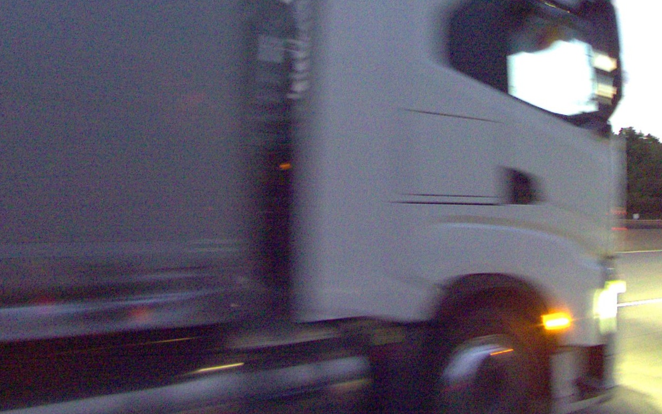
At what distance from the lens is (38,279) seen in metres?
1.97

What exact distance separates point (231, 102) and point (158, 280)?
76 centimetres

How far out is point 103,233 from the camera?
2.09 metres

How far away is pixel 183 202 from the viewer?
86.3 inches

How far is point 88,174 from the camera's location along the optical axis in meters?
2.06

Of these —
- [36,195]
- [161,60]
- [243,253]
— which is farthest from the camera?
[243,253]

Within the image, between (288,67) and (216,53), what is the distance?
309 millimetres

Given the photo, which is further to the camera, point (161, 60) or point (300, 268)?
point (300, 268)

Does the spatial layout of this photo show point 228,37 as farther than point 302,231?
No

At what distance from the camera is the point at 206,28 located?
2.23 metres

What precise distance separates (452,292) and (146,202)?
5.38 feet

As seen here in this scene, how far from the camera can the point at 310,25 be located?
2327mm

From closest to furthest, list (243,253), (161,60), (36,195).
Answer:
(36,195)
(161,60)
(243,253)

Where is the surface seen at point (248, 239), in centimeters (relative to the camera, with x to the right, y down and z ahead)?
(-35, 14, 231)

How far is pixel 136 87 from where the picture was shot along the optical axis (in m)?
2.12

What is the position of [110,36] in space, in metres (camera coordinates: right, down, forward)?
(-0.83, -0.62, 2.08)

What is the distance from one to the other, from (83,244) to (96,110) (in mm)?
486

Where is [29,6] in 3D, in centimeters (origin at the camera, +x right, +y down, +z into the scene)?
(-105, -67, 197)

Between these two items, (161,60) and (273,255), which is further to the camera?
(273,255)

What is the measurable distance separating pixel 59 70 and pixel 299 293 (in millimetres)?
1259

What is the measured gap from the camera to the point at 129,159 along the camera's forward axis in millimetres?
2111

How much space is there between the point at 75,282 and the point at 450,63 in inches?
74.1

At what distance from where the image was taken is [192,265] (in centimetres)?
221
